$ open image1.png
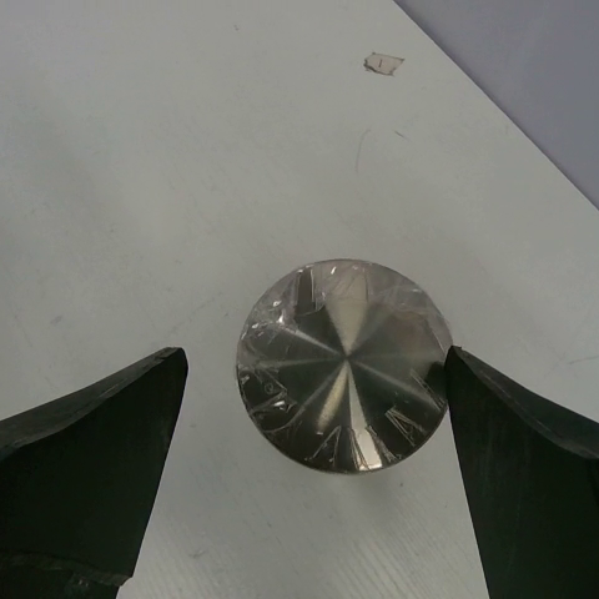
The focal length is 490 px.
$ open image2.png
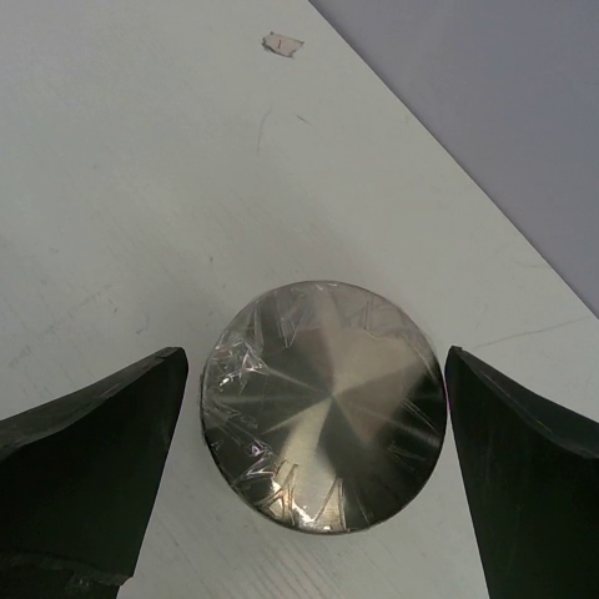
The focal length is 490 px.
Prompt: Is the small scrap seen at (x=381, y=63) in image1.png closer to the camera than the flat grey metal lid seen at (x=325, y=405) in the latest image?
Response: No.

